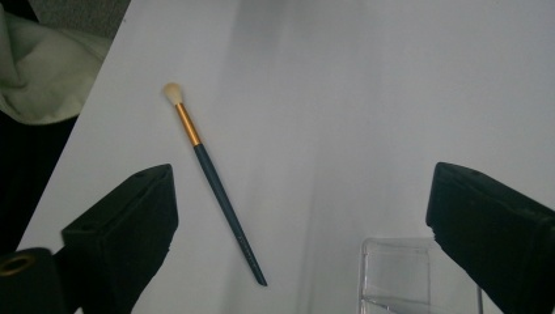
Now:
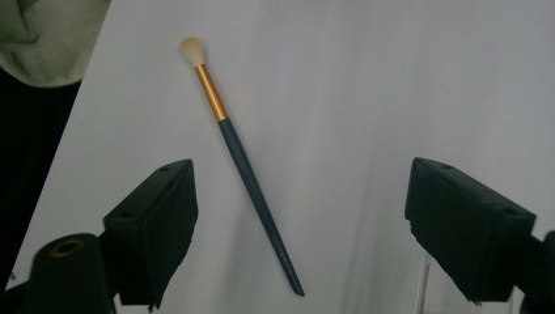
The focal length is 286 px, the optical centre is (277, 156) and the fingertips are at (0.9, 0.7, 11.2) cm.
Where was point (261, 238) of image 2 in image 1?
[229, 238]
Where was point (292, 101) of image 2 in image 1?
[253, 130]
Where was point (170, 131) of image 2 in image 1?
[153, 154]
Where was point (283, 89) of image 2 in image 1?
[246, 121]
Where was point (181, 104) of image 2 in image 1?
[162, 133]
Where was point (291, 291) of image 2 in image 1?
[255, 282]
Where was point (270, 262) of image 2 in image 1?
[237, 257]
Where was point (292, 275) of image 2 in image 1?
[256, 268]
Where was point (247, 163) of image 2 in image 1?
[217, 178]
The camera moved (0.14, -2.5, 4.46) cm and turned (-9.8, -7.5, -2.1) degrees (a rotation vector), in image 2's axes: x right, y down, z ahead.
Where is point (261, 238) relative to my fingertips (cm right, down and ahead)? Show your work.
In image 1: (229, 238)
Lens distortion: small
Corrected for the turn = (229, 238) rotated by (9.8, 7.5, 2.1) degrees = (266, 185)
Shift in y = 185 − 238 = -53 px
Pixels from centre = 185 − 156 = 29 px
Depth = (focal length × move down − pixels from centre × move ahead) ÷ shift = (286 × (-2.5) − 29 × 4.46) ÷ (-53) = (-715 − 129.34) ÷ (-53) = -844.34 ÷ (-53) = 15.9 cm
Right of the camera = (x − centre x) × depth ÷ focal length = (261 − 277) × 15.9 ÷ 286 = -0.9 cm
Down from the camera = (y − centre y) × depth ÷ focal length = (238 − 156) × 15.9 ÷ 286 = 4.6 cm
Offset = (right, down, depth) − fingertips = (-0.9, 4.6, 15.9) − (0.9, 0.7, 11.2) = (-1.8, 3.9, 4.7) cm
Between the fingers? no
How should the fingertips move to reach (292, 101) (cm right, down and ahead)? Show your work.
In image 1: (253, 130)
Lens distortion: small
Corrected for the turn = (253, 130) rotated by (9.8, 7.5, 2.1) degrees = (292, 79)
Shift in y = 79 − 101 = -22 px
Pixels from centre = 79 − 156 = -77 px
Depth = (focal length × move down − pixels from centre × move ahead) ÷ shift = (286 × (-2.5) − (-77) × 4.46) ÷ (-22) = (-715 − (-343.42)) ÷ (-22) = -371.58 ÷ (-22) = 16.9 cm
Right of the camera = (x − centre x) × depth ÷ focal length = (292 − 277) × 16.9 ÷ 286 = 0.9 cm
Down from the camera = (y − centre y) × depth ÷ focal length = (101 − 156) × 16.9 ÷ 286 = -3.2 cm
Offset = (right, down, depth) − fingertips = (0.9, -3.2, 16.9) − (0.9, 0.7, 11.2) = (0.0, -3.9, 5.7) cm
Between the fingers? no
